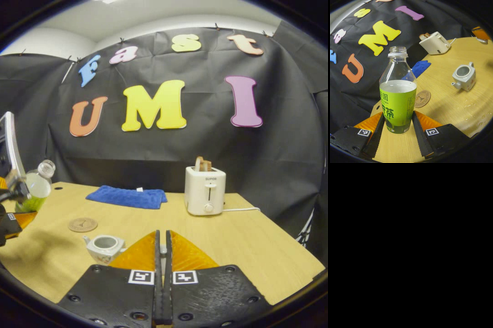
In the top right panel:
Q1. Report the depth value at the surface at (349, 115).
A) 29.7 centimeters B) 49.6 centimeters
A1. B

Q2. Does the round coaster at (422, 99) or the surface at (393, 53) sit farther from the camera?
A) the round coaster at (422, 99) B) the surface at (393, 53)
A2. A

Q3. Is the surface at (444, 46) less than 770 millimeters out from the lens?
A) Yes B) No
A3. A

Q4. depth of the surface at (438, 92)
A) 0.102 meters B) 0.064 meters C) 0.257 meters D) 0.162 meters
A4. C

